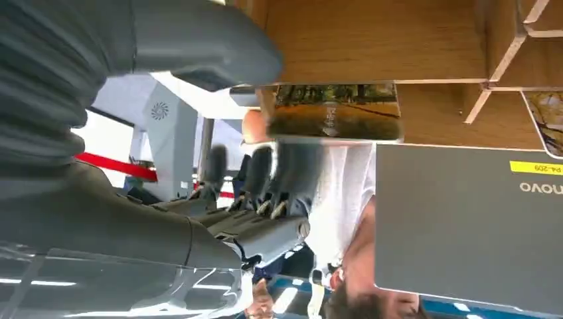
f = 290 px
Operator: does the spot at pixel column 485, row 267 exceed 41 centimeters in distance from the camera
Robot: No.
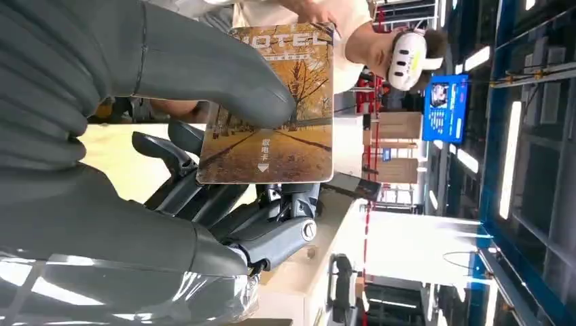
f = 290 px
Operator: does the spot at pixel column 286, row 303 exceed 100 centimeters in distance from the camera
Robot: No.
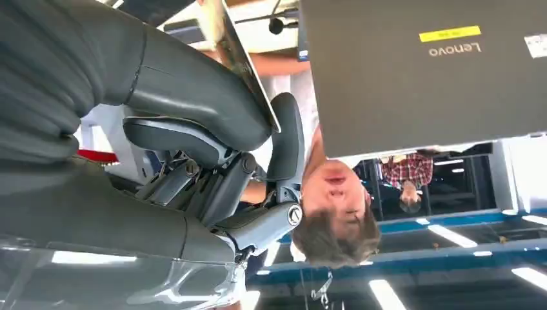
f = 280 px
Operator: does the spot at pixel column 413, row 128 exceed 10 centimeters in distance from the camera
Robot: Yes.
